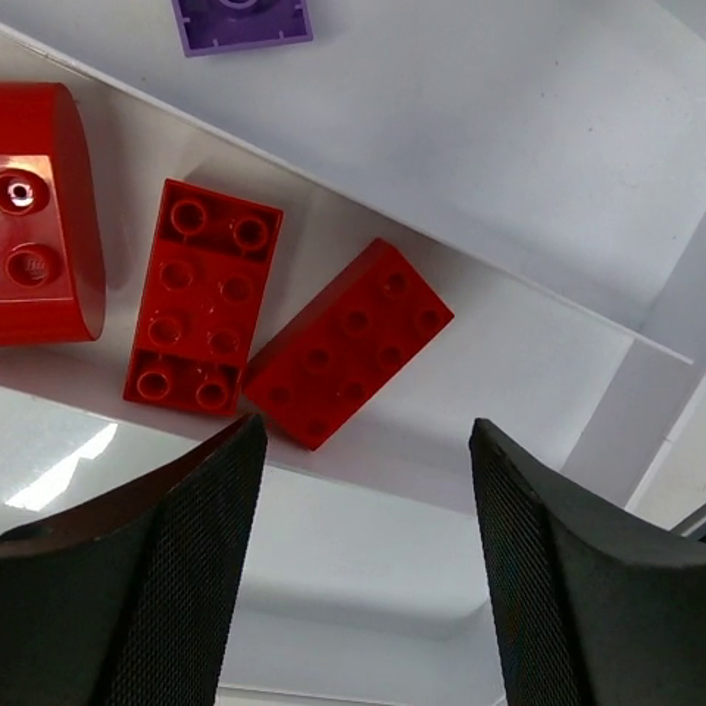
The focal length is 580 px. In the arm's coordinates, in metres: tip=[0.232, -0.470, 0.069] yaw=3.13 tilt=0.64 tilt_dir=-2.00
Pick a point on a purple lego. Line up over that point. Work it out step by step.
Purple lego: at (215, 25)
Where the gripper would land: (342, 388)
Gap right in the image ~ -0.030 m
Gap up in the image ~ 0.097 m
Image right, in the arm's axes = (cos(yaw), sin(yaw)) = (cos(3.13), sin(3.13)) = (-1.000, 0.012)
Image up, in the arm's axes = (-sin(yaw), cos(yaw)) = (-0.012, -1.000)
Move = gap right * image right + gap up * image up = -0.030 * (-1.000, 0.012) + 0.097 * (-0.012, -1.000) = (0.029, -0.097) m
Target = tip + move = (0.232, -0.470) + (0.029, -0.097) = (0.261, -0.567) m
Distance to move = sqrt(0.029**2 + (-0.097)**2) = 0.101 m
Lined up to begin with (within 0.02 m)? 0.101 >= 0.02, so no
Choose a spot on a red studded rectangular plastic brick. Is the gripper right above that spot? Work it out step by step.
Red studded rectangular plastic brick: at (378, 315)
Where the gripper would land: (342, 388)
Gap right in the image ~ 0.011 m
Gap up in the image ~ 0.022 m
Image right, in the arm's axes = (cos(yaw), sin(yaw)) = (cos(3.13), sin(3.13)) = (-1.000, 0.012)
Image up, in the arm's axes = (-sin(yaw), cos(yaw)) = (-0.012, -1.000)
Move = gap right * image right + gap up * image up = 0.011 * (-1.000, 0.012) + 0.022 * (-0.012, -1.000) = (-0.011, -0.022) m
Target = tip + move = (0.232, -0.470) + (-0.011, -0.022) = (0.221, -0.492) m
Distance to move = sqrt((-0.011)**2 + (-0.022)**2) = 0.025 m
Lined up (within 0.02 m)? 0.025 >= 0.02, so no
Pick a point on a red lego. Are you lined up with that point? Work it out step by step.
Red lego: at (12, 271)
Where the gripper would land: (342, 388)
Gap right in the image ~ -0.076 m
Gap up in the image ~ 0.042 m
Image right, in the arm's axes = (cos(yaw), sin(yaw)) = (cos(3.13), sin(3.13)) = (-1.000, 0.012)
Image up, in the arm's axes = (-sin(yaw), cos(yaw)) = (-0.012, -1.000)
Move = gap right * image right + gap up * image up = -0.076 * (-1.000, 0.012) + 0.042 * (-0.012, -1.000) = (0.075, -0.043) m
Target = tip + move = (0.232, -0.470) + (0.075, -0.043) = (0.307, -0.513) m
Distance to move = sqrt(0.075**2 + (-0.043)**2) = 0.086 m
Lined up (within 0.02 m)? 0.086 >= 0.02, so no
